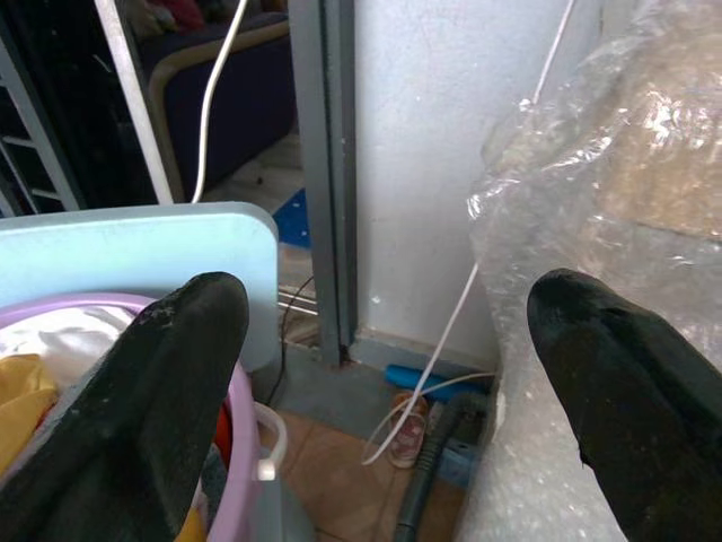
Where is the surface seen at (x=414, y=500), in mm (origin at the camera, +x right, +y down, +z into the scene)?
(92, 414, 824)

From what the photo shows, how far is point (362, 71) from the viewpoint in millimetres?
719

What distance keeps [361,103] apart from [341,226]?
0.217 metres

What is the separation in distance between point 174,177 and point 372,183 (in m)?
0.598

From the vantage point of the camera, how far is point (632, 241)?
15.6 cm

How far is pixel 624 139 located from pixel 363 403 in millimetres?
869

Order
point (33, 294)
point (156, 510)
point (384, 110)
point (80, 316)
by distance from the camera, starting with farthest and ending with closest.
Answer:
1. point (384, 110)
2. point (33, 294)
3. point (80, 316)
4. point (156, 510)

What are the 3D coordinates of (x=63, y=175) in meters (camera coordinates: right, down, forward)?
(-0.680, -0.215, 1.039)

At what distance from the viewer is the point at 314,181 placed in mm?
798

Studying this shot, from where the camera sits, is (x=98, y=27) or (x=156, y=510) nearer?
(x=156, y=510)

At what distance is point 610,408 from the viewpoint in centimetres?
7.3

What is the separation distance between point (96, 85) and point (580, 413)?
4.076 ft

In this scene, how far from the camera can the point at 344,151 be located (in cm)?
76.5

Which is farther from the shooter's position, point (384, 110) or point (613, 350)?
point (384, 110)

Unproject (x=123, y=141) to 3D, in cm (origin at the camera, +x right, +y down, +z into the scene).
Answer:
(-58.1, -31.1, 111.0)

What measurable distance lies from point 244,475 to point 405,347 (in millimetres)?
704

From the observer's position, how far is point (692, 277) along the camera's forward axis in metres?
0.151

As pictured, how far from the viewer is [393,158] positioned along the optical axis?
78.9 centimetres

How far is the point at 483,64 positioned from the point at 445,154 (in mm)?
148

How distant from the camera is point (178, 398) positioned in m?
0.068

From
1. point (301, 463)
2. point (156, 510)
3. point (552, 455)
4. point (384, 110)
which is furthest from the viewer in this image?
point (301, 463)

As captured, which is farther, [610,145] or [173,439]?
[610,145]

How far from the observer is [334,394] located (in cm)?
97.0
